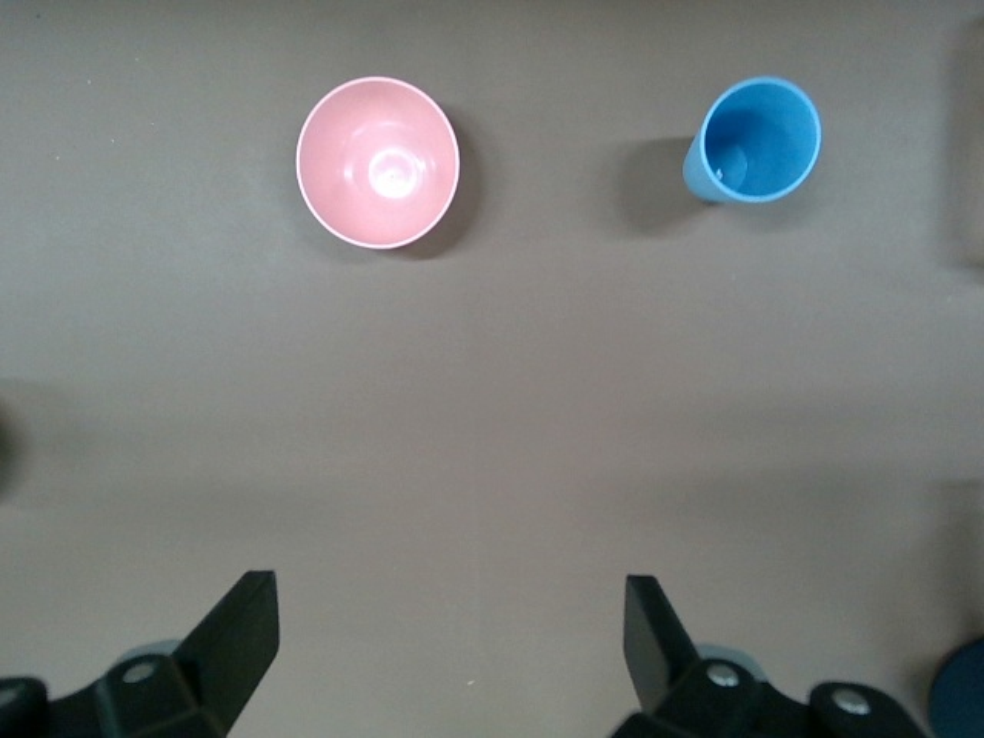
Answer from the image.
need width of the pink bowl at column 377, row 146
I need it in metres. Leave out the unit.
0.134
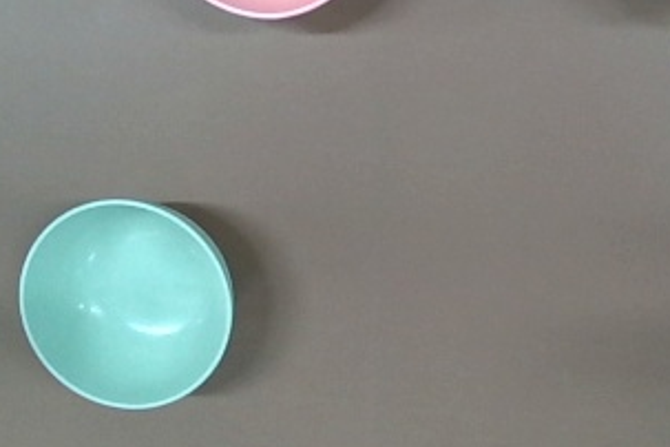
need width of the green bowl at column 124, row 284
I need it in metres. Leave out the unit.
0.130
